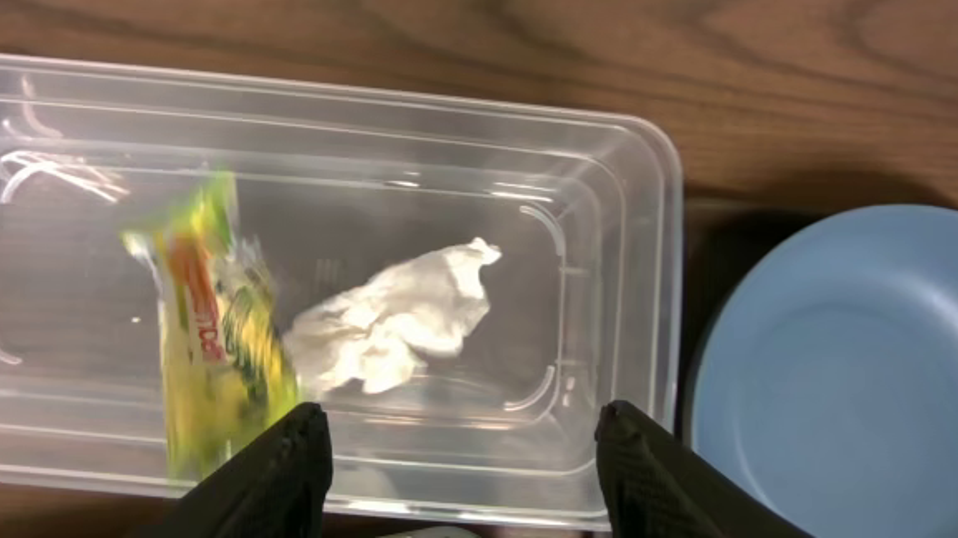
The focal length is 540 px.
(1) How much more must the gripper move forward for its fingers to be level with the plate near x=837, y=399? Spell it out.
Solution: Five inches.
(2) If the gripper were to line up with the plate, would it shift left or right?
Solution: Right.
